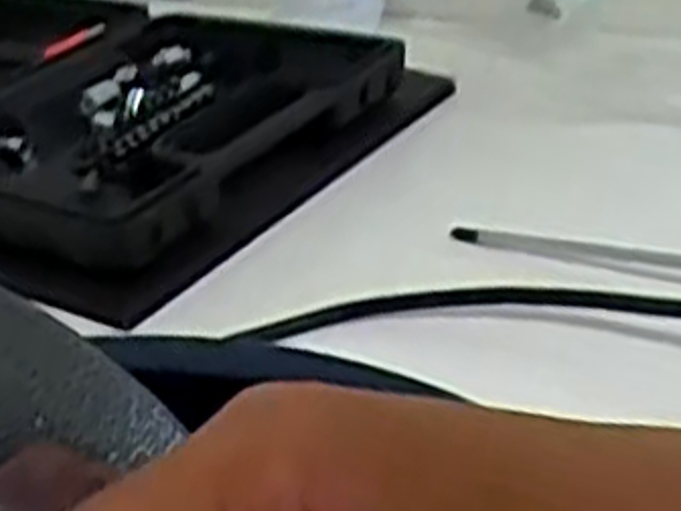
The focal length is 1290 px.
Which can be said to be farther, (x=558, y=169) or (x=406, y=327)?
(x=558, y=169)

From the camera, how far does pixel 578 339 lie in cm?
46.1

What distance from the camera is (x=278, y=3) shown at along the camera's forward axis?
83.0 cm

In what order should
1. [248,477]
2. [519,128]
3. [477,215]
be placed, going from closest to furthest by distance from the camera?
[248,477] < [519,128] < [477,215]

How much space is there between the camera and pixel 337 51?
667 mm

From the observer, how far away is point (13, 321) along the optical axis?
0.909 feet

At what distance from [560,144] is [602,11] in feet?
0.293

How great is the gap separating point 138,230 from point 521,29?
29.2 cm

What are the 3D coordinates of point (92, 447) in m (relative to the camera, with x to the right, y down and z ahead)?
(-0.050, 0.039, 0.262)

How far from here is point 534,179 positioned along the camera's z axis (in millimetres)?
694

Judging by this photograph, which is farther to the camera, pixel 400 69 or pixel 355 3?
pixel 355 3

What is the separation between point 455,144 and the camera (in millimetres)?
703

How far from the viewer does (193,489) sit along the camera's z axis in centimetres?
16.6

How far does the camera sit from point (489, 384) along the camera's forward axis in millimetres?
466

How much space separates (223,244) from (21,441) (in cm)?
28.9

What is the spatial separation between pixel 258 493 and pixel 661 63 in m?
0.504

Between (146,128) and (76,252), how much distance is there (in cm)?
8.2

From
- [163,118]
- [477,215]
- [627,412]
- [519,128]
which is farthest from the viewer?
[477,215]

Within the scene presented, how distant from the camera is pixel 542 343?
465mm

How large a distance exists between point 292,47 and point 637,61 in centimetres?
17.9

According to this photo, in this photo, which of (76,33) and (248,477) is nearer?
(248,477)

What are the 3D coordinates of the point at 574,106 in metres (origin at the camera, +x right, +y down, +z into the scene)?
(0.114, -0.073, 0.631)

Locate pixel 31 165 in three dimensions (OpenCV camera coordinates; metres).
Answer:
(-0.143, -0.042, 0.594)
